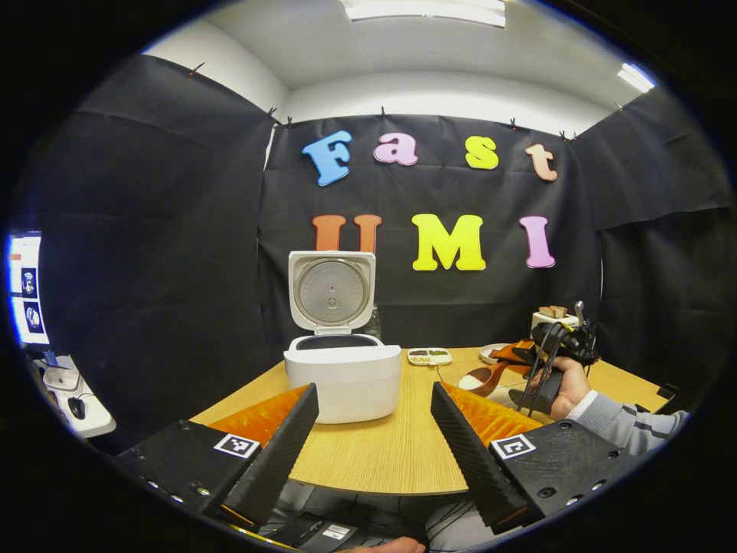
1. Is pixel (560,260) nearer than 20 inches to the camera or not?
Nope
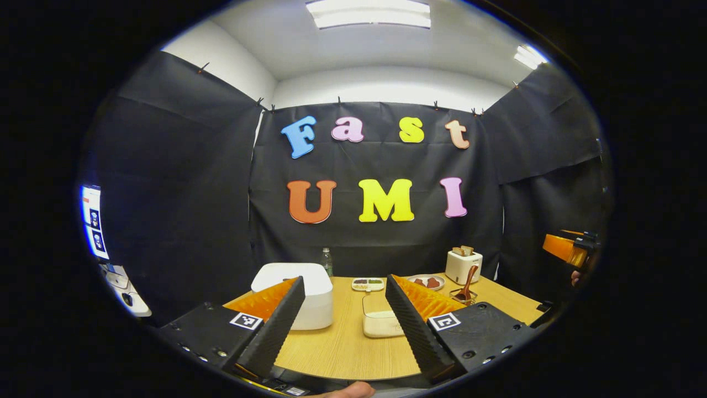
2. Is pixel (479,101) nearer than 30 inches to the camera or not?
Nope
